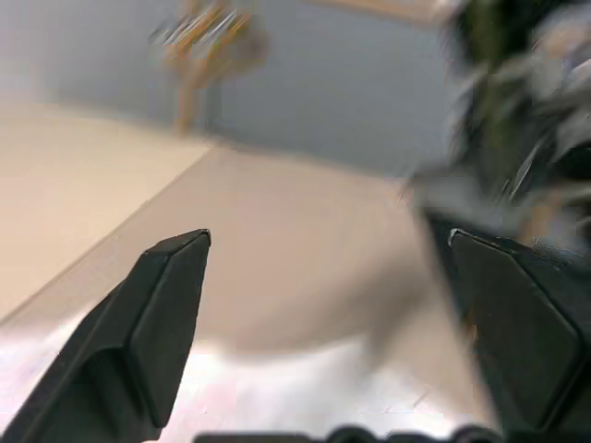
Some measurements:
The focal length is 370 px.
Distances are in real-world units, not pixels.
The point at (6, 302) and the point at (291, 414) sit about 9.6 inches from each other.
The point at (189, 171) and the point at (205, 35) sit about 10.0 inches from each other.
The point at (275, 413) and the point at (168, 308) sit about 7.5 inches from each other.
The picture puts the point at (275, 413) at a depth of 9.1 inches.
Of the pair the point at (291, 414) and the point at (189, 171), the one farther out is the point at (189, 171).
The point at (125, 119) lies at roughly 29.6 inches from the camera.
